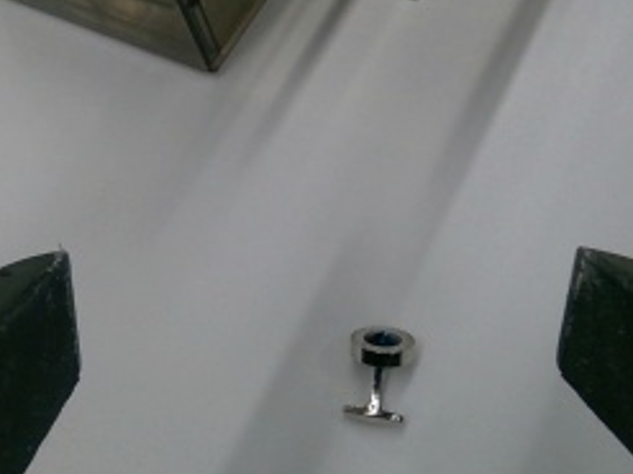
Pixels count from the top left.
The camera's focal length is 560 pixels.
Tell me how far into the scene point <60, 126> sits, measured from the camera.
about 0.220 m
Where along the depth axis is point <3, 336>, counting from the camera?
about 0.068 m
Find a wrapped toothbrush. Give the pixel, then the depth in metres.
wrapped toothbrush not found
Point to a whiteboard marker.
not found
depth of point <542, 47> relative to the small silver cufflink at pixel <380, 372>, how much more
about 0.037 m
